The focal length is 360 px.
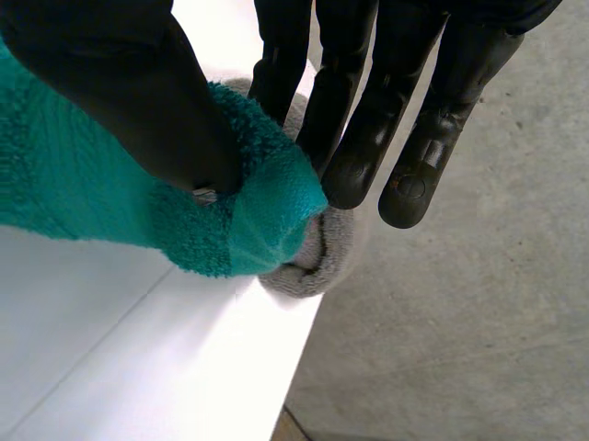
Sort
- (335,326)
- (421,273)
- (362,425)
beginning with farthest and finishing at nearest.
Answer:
(362,425), (335,326), (421,273)

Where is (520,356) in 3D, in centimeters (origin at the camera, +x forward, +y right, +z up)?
(79.8, 50.9, -31.1)

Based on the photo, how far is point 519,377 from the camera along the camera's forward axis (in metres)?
0.826

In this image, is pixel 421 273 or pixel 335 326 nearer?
pixel 421 273

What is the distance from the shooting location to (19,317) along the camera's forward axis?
15.2 cm

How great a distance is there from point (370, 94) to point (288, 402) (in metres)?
1.215

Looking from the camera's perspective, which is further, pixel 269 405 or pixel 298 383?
pixel 298 383

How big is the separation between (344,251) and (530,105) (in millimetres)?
495

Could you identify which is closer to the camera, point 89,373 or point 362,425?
point 89,373

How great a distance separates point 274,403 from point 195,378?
0.075 m

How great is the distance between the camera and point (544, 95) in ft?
1.810

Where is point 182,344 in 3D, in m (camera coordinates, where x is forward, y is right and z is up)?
(0.212, -0.064, -0.074)

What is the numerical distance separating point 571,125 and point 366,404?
0.868 meters

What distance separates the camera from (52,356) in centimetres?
15.8

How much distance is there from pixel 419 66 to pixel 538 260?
715 millimetres

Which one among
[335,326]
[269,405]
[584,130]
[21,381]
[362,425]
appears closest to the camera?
[21,381]

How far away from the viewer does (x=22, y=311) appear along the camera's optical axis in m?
0.153

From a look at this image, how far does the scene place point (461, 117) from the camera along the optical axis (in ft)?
0.385

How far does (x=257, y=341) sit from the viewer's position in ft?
0.863

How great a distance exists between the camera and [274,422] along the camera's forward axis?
25.7 cm

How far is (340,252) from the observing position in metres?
0.261

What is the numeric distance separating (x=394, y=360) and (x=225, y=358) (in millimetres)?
804

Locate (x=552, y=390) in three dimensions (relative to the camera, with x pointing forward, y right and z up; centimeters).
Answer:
(81.5, 59.3, -39.2)
